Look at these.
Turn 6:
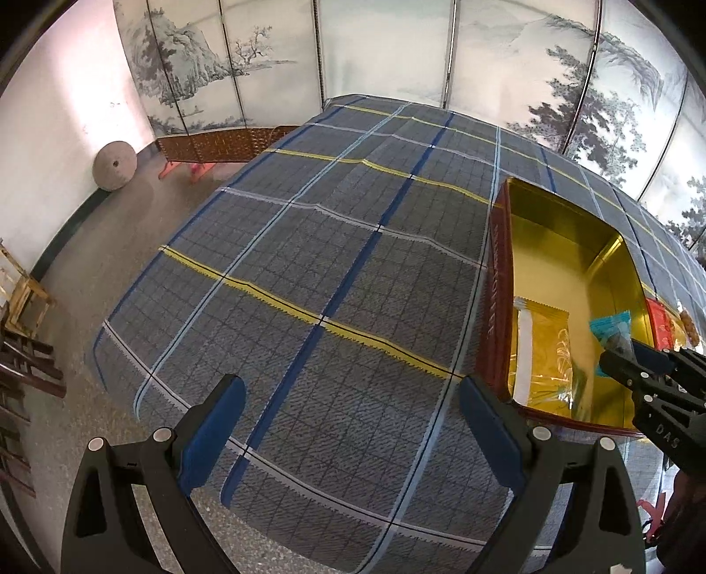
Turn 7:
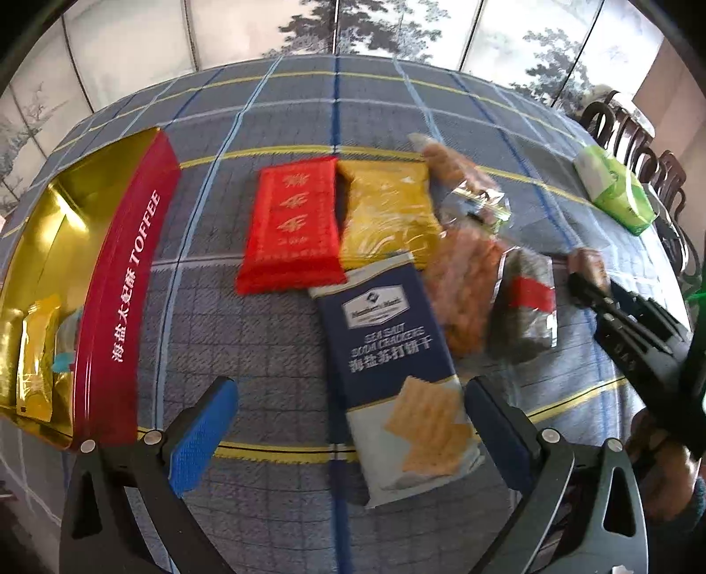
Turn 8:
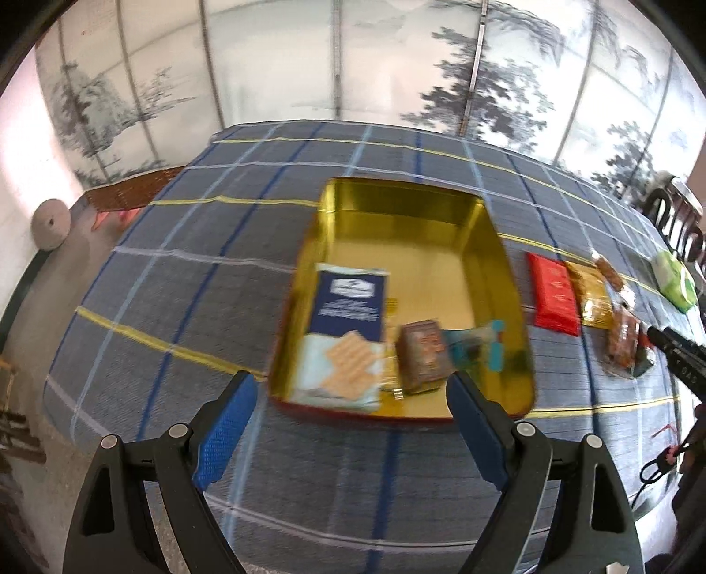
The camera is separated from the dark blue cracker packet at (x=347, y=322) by nineteen centimetres.
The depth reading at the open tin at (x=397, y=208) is thirty centimetres.
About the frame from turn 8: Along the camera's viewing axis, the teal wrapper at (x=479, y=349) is nineteen centimetres out.
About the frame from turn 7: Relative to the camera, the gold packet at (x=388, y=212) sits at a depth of sixteen centimetres.
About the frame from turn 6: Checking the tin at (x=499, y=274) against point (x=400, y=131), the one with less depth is the tin at (x=499, y=274).
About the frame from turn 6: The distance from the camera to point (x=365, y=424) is sixteen centimetres.
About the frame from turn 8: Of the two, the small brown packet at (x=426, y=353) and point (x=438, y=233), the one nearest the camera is the small brown packet at (x=426, y=353).
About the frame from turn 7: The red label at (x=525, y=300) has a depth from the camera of twelve centimetres.
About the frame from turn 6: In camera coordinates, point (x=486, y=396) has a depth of eight centimetres.
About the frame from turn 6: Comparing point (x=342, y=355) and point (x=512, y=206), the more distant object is point (x=512, y=206).
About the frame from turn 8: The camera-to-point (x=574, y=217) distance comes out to thirty-five centimetres.
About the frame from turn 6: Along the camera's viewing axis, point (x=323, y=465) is fifteen centimetres out.
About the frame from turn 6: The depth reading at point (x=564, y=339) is seventeen centimetres.
